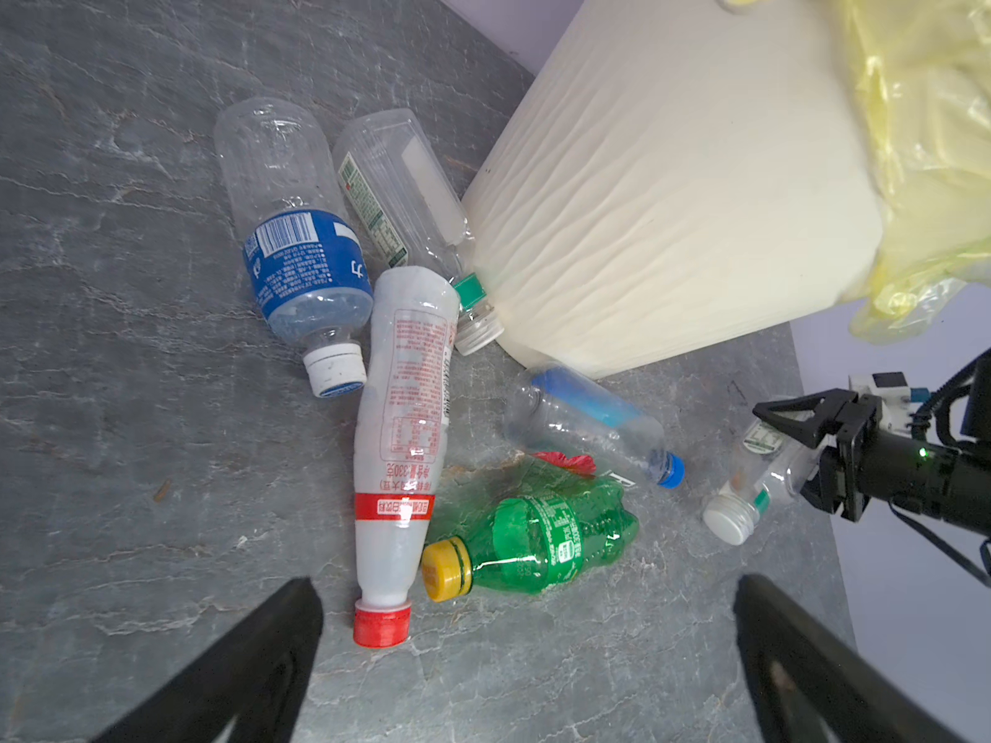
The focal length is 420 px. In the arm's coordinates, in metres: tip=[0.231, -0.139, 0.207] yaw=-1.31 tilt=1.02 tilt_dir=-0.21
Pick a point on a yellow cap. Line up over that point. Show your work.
Yellow cap: at (446, 566)
Where the gripper would land: (310, 577)
Offset right in the picture: about 0.062 m
Offset up in the picture: about 0.005 m
Picture right, in the arm's axes = (cos(yaw), sin(yaw)) = (cos(-1.31), sin(-1.31)) = (0.258, -0.966)
Picture up, in the arm's axes = (-sin(yaw), cos(yaw)) = (0.966, 0.258)
Move = offset right * picture right + offset up * picture up = 0.062 * (0.258, -0.966) + 0.005 * (0.966, 0.258) = (0.021, -0.059) m
New position = tip + move = (0.231, -0.139) + (0.021, -0.059) = (0.252, -0.198) m
Distance to move = sqrt(0.021^2 + (-0.059)^2) = 0.063 m
Already lined up (within 0.02 m)? 0.063 >= 0.02, so no
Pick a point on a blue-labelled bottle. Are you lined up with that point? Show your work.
Blue-labelled bottle: at (301, 251)
Where the gripper would land: (310, 577)
Offset right in the picture: about -0.044 m
Offset up in the picture: about 0.152 m
Picture right, in the arm's axes = (cos(yaw), sin(yaw)) = (cos(-1.31), sin(-1.31)) = (0.258, -0.966)
Picture up, in the arm's axes = (-sin(yaw), cos(yaw)) = (0.966, 0.258)
Move = offset right * picture right + offset up * picture up = -0.044 * (0.258, -0.966) + 0.152 * (0.966, 0.258) = (0.135, 0.082) m
New position = tip + move = (0.231, -0.139) + (0.135, 0.082) = (0.366, -0.057) m
Distance to move = sqrt(0.135^2 + 0.082^2) = 0.158 m
Lined up (within 0.02 m)? 0.158 >= 0.02, so no
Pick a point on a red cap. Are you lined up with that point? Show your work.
Red cap: at (380, 628)
Where the gripper would land: (310, 577)
Offset right in the picture: about 0.034 m
Offset up in the picture: about -0.024 m
Picture right, in the arm's axes = (cos(yaw), sin(yaw)) = (cos(-1.31), sin(-1.31)) = (0.258, -0.966)
Picture up, in the arm's axes = (-sin(yaw), cos(yaw)) = (0.966, 0.258)
Move = offset right * picture right + offset up * picture up = 0.034 * (0.258, -0.966) + (-0.024) * (0.966, 0.258) = (-0.014, -0.039) m
New position = tip + move = (0.231, -0.139) + (-0.014, -0.039) = (0.217, -0.178) m
Distance to move = sqrt((-0.014)^2 + (-0.039)^2) = 0.041 m
Lined up (within 0.02 m)? 0.041 >= 0.02, so no
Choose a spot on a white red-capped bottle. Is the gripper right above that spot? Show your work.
White red-capped bottle: at (401, 439)
Where the gripper would land: (310, 577)
Offset right in the picture: about 0.025 m
Offset up in the picture: about 0.067 m
Picture right, in the arm's axes = (cos(yaw), sin(yaw)) = (cos(-1.31), sin(-1.31)) = (0.258, -0.966)
Picture up, in the arm's axes = (-sin(yaw), cos(yaw)) = (0.966, 0.258)
Move = offset right * picture right + offset up * picture up = 0.025 * (0.258, -0.966) + 0.067 * (0.966, 0.258) = (0.071, -0.007) m
New position = tip + move = (0.231, -0.139) + (0.071, -0.007) = (0.302, -0.146) m
Distance to move = sqrt(0.071^2 + (-0.007)^2) = 0.071 m
Lined up (within 0.02 m)? 0.071 >= 0.02, so no
